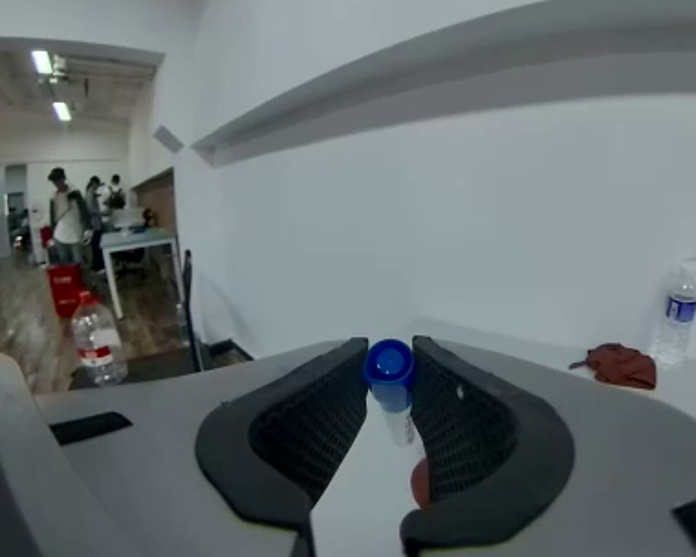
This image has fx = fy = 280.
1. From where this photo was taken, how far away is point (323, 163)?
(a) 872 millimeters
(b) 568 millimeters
(a) 872 millimeters
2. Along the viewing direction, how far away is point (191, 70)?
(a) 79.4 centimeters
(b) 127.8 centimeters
(b) 127.8 centimeters
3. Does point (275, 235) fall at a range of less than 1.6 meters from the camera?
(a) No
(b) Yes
(b) Yes
